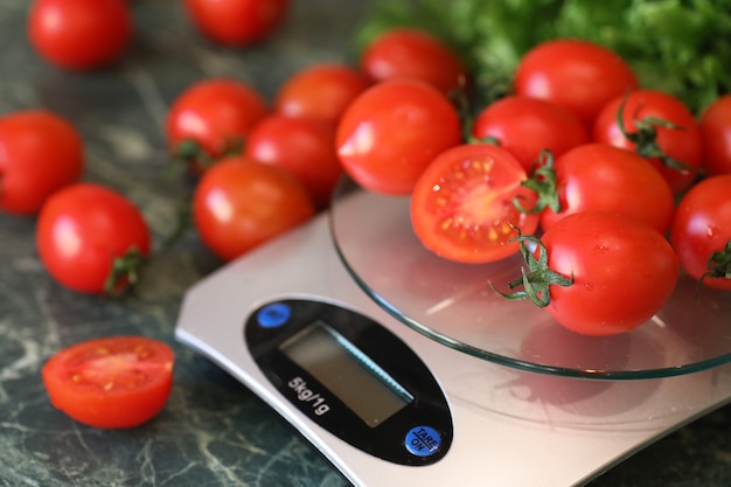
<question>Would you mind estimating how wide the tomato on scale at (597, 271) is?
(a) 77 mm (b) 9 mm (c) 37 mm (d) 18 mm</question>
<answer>c</answer>
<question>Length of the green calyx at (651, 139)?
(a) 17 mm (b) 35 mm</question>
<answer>b</answer>
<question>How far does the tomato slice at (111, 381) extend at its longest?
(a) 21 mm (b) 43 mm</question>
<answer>b</answer>
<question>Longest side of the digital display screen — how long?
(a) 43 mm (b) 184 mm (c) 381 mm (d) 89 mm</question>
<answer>a</answer>
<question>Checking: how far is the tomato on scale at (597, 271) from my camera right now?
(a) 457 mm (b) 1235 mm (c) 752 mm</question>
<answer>a</answer>
